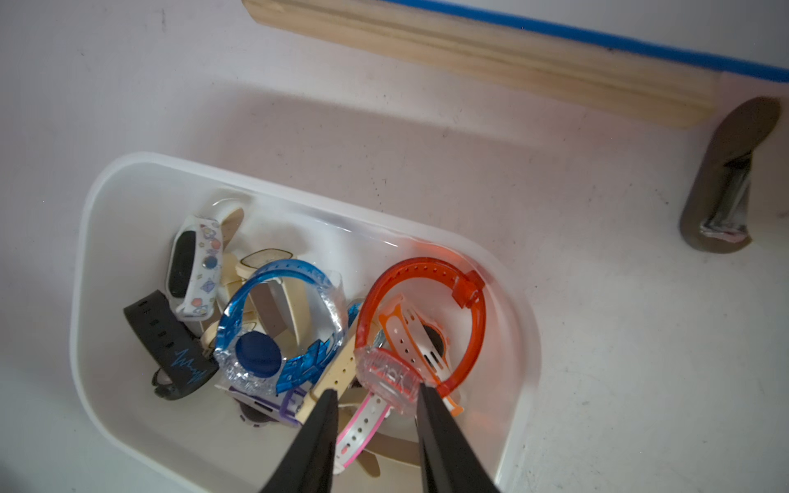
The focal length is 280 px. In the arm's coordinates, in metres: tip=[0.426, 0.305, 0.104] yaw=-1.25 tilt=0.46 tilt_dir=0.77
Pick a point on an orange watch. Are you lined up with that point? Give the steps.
Orange watch: at (384, 373)
Going straight down, the gripper lands at: (404, 347)
Offset right in the picture ≈ -0.009 m
Offset up in the picture ≈ -0.010 m
Picture right, in the arm's axes = (cos(yaw), sin(yaw)) = (cos(-1.25), sin(-1.25)) = (0.315, -0.949)
Picture up, in the arm's axes = (-sin(yaw), cos(yaw)) = (0.949, 0.315)
Move = offset right × picture right + offset up × picture up = -0.009 × (0.315, -0.949) + (-0.010) × (0.949, 0.315) = (-0.012, 0.005) m
New position = tip + move = (0.426, 0.305) + (-0.012, 0.005) = (0.414, 0.310) m
Distance to move = √((-0.012)² + 0.005²) = 0.013 m
Lined up (within 0.02 m)? 0.013 < 0.02, so yes
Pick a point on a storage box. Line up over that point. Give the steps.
Storage box: at (123, 222)
Going straight down, the gripper lands at: (404, 347)
Offset right in the picture ≈ -0.187 m
Offset up in the picture ≈ 0.058 m
Picture right, in the arm's axes = (cos(yaw), sin(yaw)) = (cos(-1.25), sin(-1.25)) = (0.315, -0.949)
Picture up, in the arm's axes = (-sin(yaw), cos(yaw)) = (0.949, 0.315)
Move = offset right × picture right + offset up × picture up = -0.187 × (0.315, -0.949) + 0.058 × (0.949, 0.315) = (-0.004, 0.196) m
New position = tip + move = (0.426, 0.305) + (-0.004, 0.196) = (0.422, 0.501) m
Distance to move = √((-0.004)² + 0.196²) = 0.196 m
Already lined up (within 0.02 m)? 0.196 ≥ 0.02, so no
